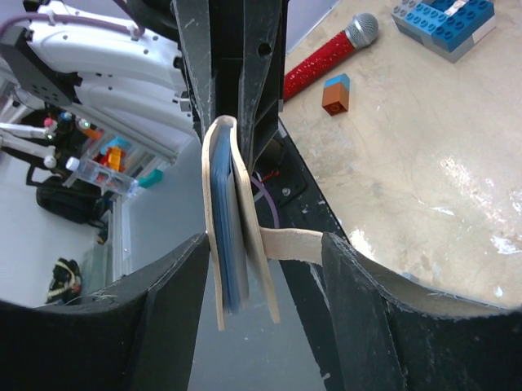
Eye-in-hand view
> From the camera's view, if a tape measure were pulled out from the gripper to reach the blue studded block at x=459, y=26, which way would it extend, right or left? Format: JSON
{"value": "right"}
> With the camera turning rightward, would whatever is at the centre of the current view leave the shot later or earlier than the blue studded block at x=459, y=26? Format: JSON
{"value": "earlier"}
